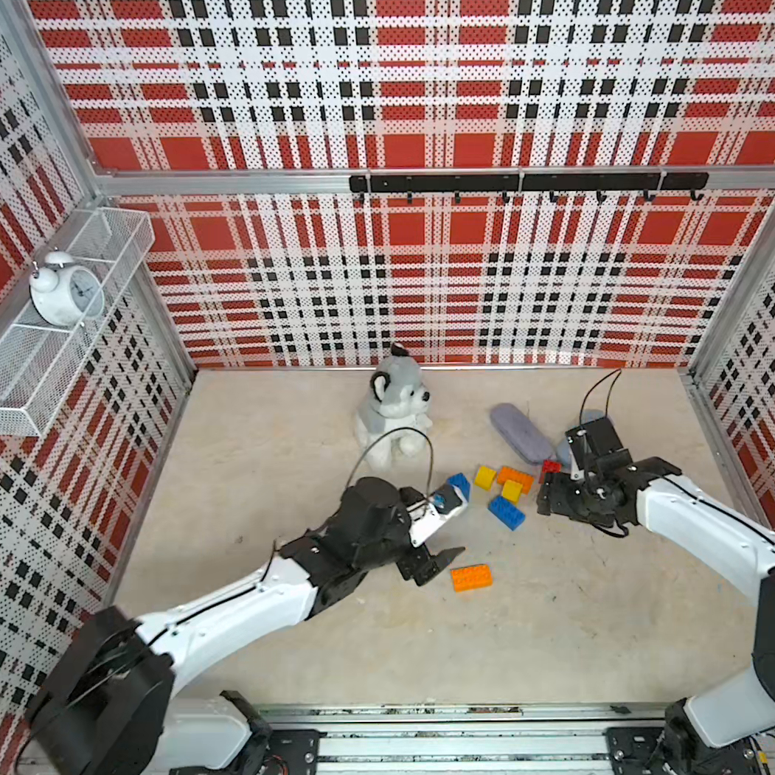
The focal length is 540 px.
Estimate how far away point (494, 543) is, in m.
0.965
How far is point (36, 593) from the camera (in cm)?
78.6
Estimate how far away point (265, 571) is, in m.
0.559
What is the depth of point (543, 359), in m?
1.283
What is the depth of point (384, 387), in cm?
93.6
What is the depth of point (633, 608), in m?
0.884
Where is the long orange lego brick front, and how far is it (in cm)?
(465, 577), 90.6 cm
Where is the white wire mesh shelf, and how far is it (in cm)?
(20, 389), 69.5 cm
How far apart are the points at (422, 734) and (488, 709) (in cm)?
10.8
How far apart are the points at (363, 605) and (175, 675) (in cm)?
48.2
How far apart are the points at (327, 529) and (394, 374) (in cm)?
35.8
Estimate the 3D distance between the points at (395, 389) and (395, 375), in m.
0.024
